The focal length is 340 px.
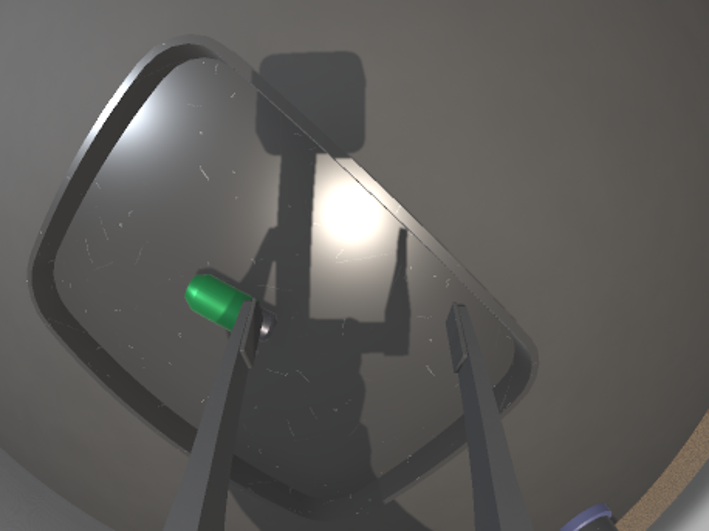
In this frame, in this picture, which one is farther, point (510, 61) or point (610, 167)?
point (610, 167)

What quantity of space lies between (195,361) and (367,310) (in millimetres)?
124

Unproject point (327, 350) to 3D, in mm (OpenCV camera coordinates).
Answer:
(-17, 55, 214)

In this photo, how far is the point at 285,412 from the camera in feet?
0.744

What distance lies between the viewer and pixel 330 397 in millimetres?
224

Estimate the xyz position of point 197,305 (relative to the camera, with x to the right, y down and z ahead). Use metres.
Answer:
(-0.088, 0.024, 0.177)

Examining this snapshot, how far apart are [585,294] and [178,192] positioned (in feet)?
0.960

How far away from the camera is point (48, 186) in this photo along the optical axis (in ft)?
0.585

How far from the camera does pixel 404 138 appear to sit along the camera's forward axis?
0.185 m

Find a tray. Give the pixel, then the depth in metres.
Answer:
[287, 245], 0.195 metres

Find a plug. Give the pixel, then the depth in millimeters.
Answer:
(223,304), 179 millimeters

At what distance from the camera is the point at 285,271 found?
19.9 cm

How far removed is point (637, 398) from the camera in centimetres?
26.0

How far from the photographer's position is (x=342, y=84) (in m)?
0.175

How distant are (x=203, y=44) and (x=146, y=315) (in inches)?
6.88

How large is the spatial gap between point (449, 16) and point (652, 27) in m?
0.212

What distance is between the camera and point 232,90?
170 mm
